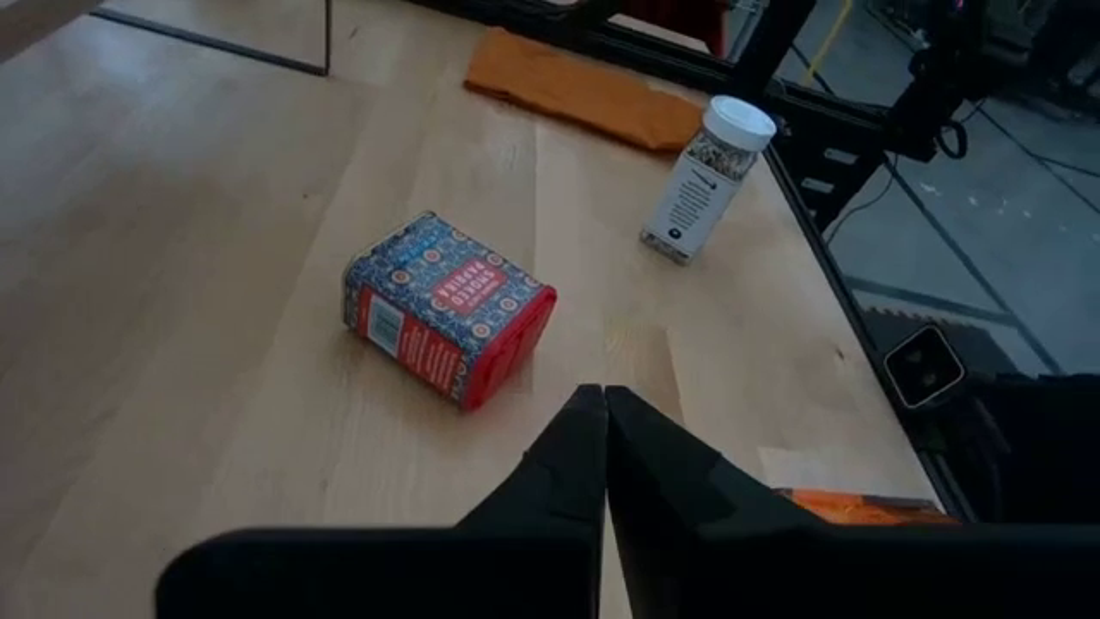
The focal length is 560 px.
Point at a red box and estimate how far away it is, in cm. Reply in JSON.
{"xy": [444, 303], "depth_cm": 24.9}
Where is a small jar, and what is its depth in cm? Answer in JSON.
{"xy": [719, 155], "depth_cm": 34.7}
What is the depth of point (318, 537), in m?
0.035
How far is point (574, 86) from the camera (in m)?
0.532
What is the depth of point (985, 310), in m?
2.080
